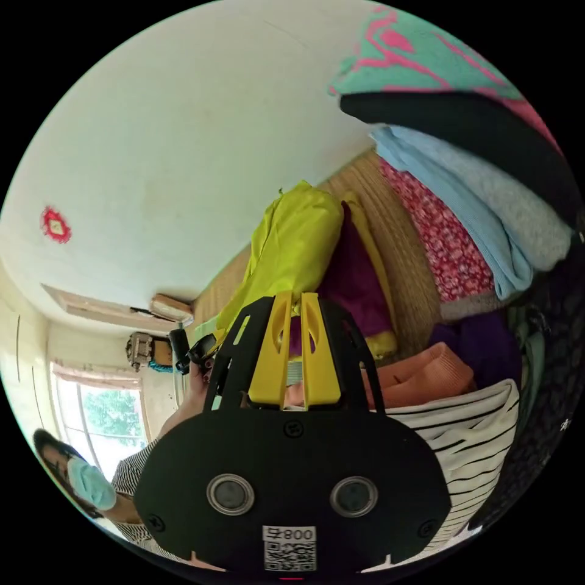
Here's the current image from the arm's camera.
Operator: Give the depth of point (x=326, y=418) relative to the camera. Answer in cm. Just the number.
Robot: 4.7
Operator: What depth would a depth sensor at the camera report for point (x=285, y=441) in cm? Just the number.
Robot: 4.1
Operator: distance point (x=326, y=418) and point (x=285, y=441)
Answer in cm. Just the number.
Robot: 1.6
